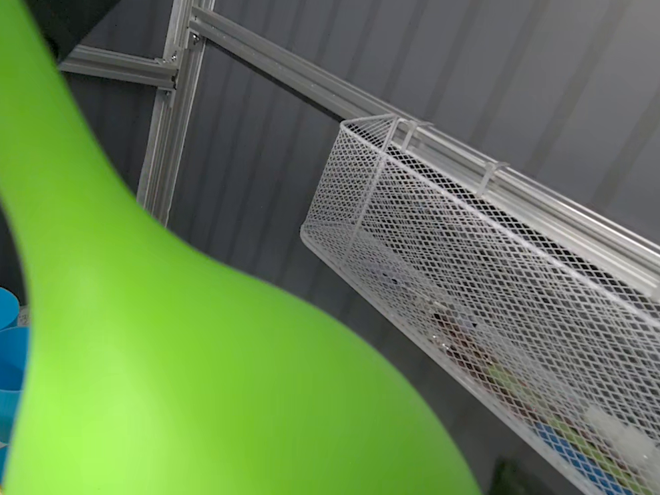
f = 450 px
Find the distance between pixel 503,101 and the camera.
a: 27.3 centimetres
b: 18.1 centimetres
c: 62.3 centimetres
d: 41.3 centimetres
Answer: d
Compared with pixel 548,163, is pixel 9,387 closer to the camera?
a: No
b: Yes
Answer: a
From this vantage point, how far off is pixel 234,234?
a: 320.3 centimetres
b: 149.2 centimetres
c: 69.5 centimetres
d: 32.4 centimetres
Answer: c
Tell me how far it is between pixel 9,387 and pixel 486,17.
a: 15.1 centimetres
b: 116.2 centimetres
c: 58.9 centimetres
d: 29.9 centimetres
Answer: c
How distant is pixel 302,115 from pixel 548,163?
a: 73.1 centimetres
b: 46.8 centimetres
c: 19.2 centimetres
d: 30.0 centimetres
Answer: d
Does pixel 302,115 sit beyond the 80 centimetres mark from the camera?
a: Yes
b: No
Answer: b
